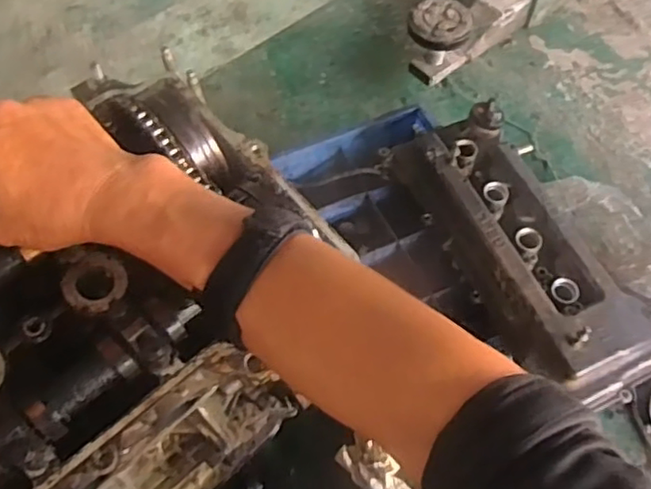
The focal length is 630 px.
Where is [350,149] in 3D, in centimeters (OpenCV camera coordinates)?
(4.1, -15.5, 103.7)

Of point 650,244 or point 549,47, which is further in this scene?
point 549,47

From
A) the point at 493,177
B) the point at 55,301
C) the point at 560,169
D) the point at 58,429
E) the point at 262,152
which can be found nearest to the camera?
the point at 58,429

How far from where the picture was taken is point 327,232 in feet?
1.49

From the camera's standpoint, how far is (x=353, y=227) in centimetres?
103.3

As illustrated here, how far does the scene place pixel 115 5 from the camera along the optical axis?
1.31m

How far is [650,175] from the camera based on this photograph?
3.605 ft

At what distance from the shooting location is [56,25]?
1303 millimetres

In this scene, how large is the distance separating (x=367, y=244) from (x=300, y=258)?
732 mm

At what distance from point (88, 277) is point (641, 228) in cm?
84.4

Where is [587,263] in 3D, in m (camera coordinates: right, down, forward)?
(0.355, 0.025, 0.840)

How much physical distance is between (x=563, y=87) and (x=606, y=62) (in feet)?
0.36

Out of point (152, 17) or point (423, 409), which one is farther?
point (152, 17)

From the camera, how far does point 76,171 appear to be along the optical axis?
0.34 m

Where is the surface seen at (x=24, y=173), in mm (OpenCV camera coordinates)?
(-156, -37, 340)

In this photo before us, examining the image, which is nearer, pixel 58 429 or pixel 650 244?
pixel 58 429

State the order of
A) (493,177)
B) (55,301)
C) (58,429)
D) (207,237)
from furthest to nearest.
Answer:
1. (493,177)
2. (55,301)
3. (58,429)
4. (207,237)

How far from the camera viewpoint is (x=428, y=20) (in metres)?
1.06

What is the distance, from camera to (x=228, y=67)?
48.43 inches

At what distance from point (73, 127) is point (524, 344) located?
1.997ft

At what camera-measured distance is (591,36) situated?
125.5cm

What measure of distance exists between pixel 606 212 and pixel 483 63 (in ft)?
1.31

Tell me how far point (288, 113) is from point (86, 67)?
0.40m
